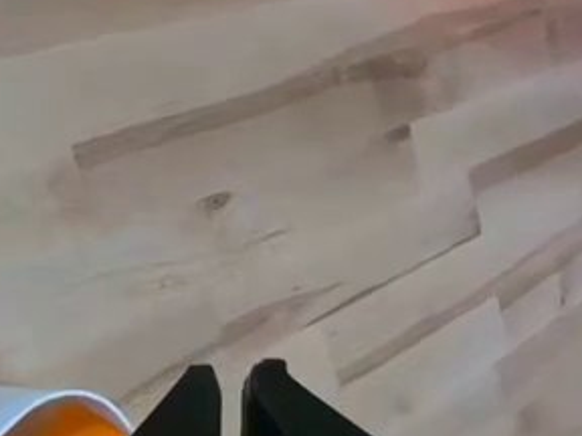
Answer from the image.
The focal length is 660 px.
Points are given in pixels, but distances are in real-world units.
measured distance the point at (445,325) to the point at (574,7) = 28.7 cm
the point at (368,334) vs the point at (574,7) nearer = The point at (368,334)
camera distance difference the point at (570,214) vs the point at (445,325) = 10.2 cm
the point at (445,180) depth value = 45.5 cm
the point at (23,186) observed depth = 27.4 cm
